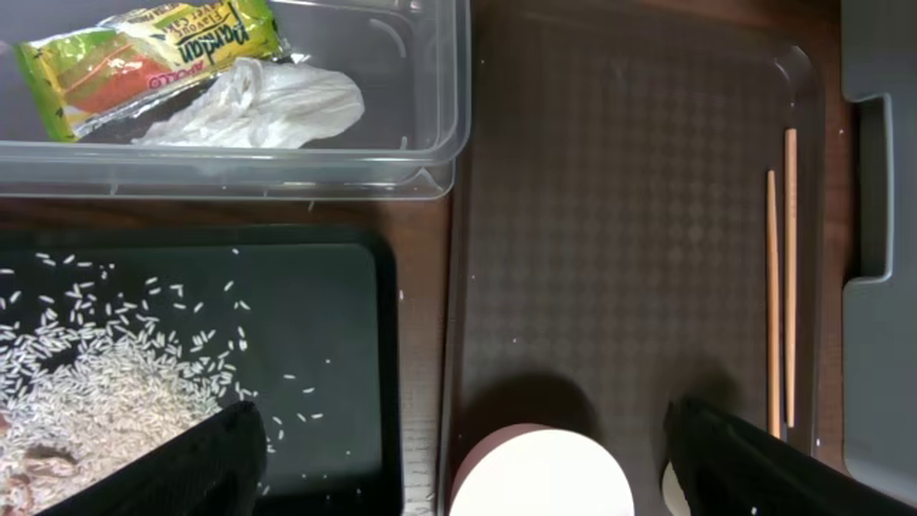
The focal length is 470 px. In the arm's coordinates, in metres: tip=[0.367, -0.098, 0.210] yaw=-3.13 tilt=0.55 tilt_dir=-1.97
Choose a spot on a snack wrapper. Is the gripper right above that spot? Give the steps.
Snack wrapper: pixel (112, 65)
Where the gripper would land: (380, 324)
Offset right in the picture ≈ -0.151 m
Offset up in the picture ≈ 0.146 m
Picture right, in the arm's axes = (cos(yaw), sin(yaw)) = (cos(-3.13), sin(-3.13)) = (-1.000, -0.012)
Picture up, in the arm's axes = (-sin(yaw), cos(yaw)) = (0.012, -1.000)
Move = offset right × picture right + offset up × picture up = -0.151 × (-1.000, -0.012) + 0.146 × (0.012, -1.000) = (0.153, -0.144) m
Target = tip + move = (0.367, -0.098) + (0.153, -0.144) = (0.520, -0.242) m
Distance to move = √(0.153² + (-0.144)²) = 0.210 m
Lined up (within 0.02 m)? 0.210 ≥ 0.02, so no
